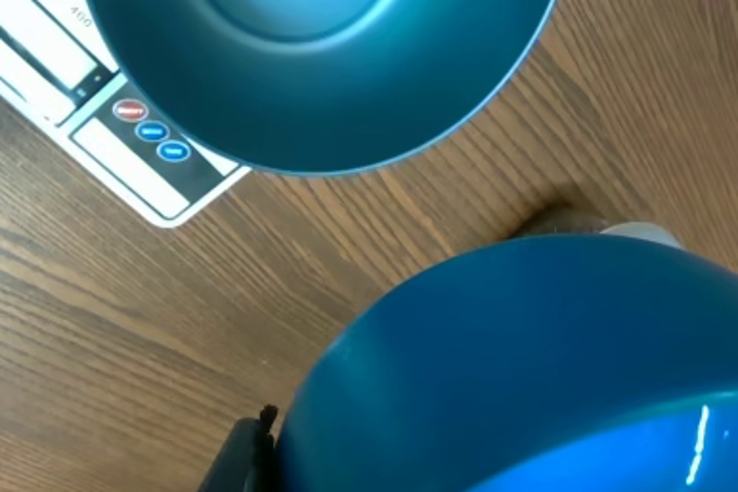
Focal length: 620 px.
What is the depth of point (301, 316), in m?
0.402
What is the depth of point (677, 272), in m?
0.075
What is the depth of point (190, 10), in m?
0.248
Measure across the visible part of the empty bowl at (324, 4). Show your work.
Actual size ≈ 15.4 cm
Edge pixels: (102, 31), (538, 31)
Apparent size = 538 − 102 = 436 px
